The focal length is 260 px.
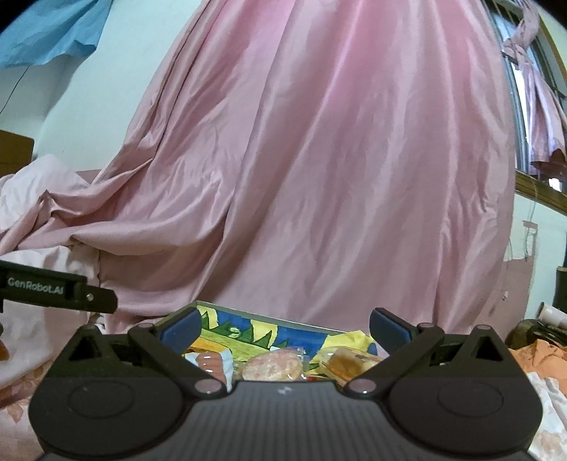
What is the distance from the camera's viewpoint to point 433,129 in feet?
1.756

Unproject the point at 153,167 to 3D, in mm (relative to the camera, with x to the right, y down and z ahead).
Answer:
(-294, -175, 512)

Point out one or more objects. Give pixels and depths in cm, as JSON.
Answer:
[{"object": "wrapped amber-coloured snack", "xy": [351, 360], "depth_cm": 30.6}, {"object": "wrapped round cake", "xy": [273, 367], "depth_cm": 28.3}]

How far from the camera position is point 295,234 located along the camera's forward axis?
602 mm

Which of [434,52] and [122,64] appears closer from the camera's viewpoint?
[434,52]

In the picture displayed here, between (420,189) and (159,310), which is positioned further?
(420,189)

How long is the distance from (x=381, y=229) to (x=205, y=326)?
0.413m

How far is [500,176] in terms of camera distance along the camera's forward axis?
1.648 ft

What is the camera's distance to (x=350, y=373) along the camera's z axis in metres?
0.290

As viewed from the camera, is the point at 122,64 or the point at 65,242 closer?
the point at 65,242

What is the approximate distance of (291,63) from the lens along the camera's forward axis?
48.4cm

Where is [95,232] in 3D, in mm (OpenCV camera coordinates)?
(-312, -22, 347)

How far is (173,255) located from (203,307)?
5.11 inches

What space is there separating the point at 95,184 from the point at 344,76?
2.226 feet

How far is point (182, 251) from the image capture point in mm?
446

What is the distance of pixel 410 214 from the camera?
0.553 metres

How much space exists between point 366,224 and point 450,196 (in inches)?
12.20

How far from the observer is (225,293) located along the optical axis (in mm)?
586
